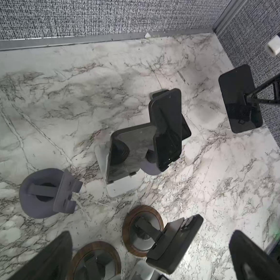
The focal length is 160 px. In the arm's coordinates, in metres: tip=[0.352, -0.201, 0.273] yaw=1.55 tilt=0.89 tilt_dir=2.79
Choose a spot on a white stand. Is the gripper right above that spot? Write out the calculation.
White stand: at (112, 190)
Where the gripper would land: (98, 221)
Offset right in the image ≈ 0.023 m
Offset up in the image ≈ 0.056 m
Image right, in the arm's axes = (cos(yaw), sin(yaw)) = (cos(1.55), sin(1.55)) = (0.021, 1.000)
Image up, in the arm's axes = (-sin(yaw), cos(yaw)) = (-1.000, 0.021)
Move = offset right * image right + offset up * image up = 0.023 * (0.021, 1.000) + 0.056 * (-1.000, 0.021) = (-0.056, 0.024) m
Goal = tip + move = (0.352, -0.201) + (-0.056, 0.024) = (0.296, -0.177) m
Distance to move = sqrt((-0.056)^2 + 0.024^2) = 0.061 m
Lined up (within 0.02 m)? 0.061 >= 0.02, so no
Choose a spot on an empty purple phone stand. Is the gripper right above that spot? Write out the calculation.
Empty purple phone stand: at (49, 195)
Where the gripper would land: (98, 221)
Offset right in the image ≈ -0.089 m
Offset up in the image ≈ 0.042 m
Image right, in the arm's axes = (cos(yaw), sin(yaw)) = (cos(1.55), sin(1.55)) = (0.021, 1.000)
Image up, in the arm's axes = (-sin(yaw), cos(yaw)) = (-1.000, 0.021)
Move = offset right * image right + offset up * image up = -0.089 * (0.021, 1.000) + 0.042 * (-1.000, 0.021) = (-0.044, -0.088) m
Goal = tip + move = (0.352, -0.201) + (-0.044, -0.088) = (0.308, -0.289) m
Distance to move = sqrt((-0.044)^2 + (-0.088)^2) = 0.098 m
Lined up (within 0.02 m)? 0.098 >= 0.02, so no
